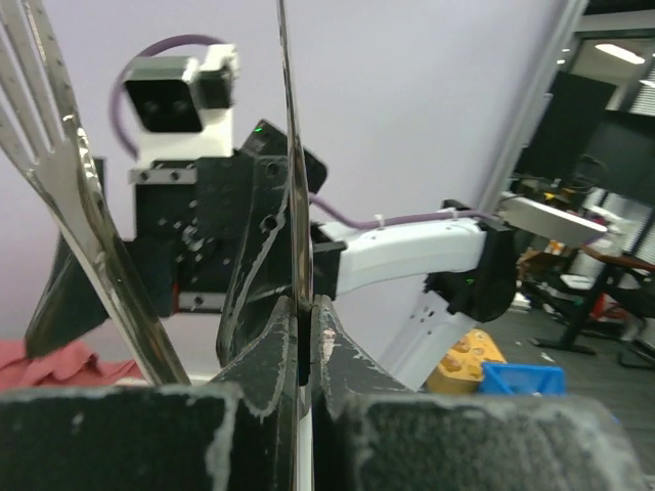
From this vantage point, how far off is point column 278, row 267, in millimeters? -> 256 mm.
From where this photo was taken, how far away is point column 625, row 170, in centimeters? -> 391.1 cm.
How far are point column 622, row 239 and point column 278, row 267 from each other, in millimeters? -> 3672 mm.
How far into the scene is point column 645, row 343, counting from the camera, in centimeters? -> 350.7 cm.
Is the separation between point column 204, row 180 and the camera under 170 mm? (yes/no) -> No.
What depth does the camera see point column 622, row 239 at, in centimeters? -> 323.2 cm.
